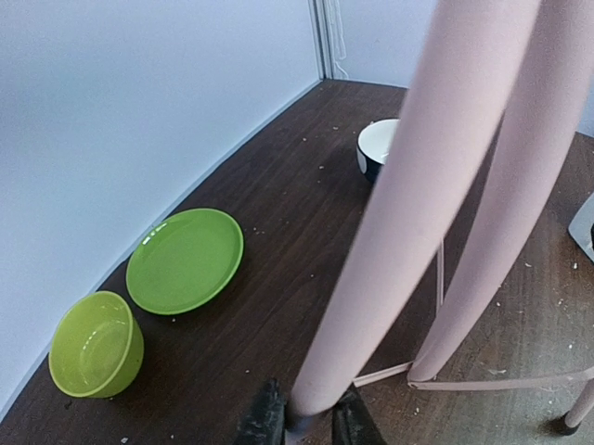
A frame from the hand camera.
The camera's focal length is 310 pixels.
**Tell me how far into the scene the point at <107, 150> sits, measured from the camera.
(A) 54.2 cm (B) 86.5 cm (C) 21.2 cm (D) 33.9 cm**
(D) 33.9 cm

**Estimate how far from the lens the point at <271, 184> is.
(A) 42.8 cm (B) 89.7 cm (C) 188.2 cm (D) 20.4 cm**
(A) 42.8 cm

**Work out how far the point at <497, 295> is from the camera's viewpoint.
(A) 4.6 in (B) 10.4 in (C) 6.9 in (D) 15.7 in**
(B) 10.4 in

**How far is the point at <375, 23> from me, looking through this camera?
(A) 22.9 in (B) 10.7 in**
(A) 22.9 in

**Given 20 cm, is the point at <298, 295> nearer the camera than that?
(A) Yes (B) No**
(B) No

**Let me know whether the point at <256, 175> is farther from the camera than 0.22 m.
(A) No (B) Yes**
(B) Yes

